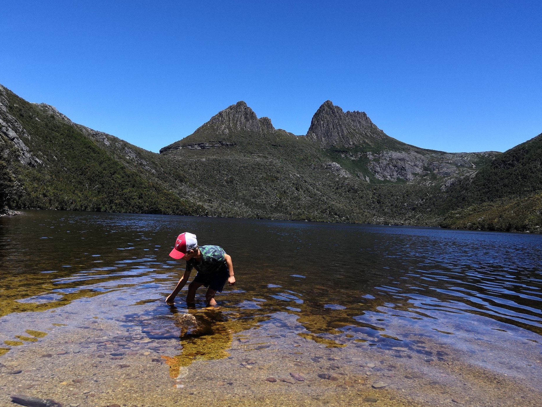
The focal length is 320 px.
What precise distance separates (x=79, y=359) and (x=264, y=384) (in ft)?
11.5

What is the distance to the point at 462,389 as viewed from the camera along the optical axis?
5.68m

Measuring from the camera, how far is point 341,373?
6086 mm

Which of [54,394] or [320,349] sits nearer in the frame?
[54,394]

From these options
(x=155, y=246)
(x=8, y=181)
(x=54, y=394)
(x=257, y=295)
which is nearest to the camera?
(x=54, y=394)

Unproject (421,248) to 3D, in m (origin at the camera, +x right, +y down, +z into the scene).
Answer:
(21.04, 6.39, 45.88)

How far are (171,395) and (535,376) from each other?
690cm

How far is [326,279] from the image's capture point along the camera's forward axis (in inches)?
697

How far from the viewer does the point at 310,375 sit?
233 inches

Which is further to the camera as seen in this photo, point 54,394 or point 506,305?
point 506,305

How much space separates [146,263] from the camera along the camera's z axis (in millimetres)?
20115

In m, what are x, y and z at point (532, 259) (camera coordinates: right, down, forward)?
(27.19, 5.89, 34.52)

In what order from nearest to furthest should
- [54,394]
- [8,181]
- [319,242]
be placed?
[54,394]
[319,242]
[8,181]

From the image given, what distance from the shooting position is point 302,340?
787 cm

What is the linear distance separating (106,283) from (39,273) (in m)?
3.71

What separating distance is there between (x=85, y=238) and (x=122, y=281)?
23891 millimetres

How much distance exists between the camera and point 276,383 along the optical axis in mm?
5547

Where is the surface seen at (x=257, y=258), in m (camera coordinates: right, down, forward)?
(-1.07, 4.41, 25.75)

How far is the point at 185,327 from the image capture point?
27.6ft

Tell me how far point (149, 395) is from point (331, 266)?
19319 millimetres

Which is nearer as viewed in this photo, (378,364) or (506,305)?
(378,364)

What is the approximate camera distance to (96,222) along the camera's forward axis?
68.5m

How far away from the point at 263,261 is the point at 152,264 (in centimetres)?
795
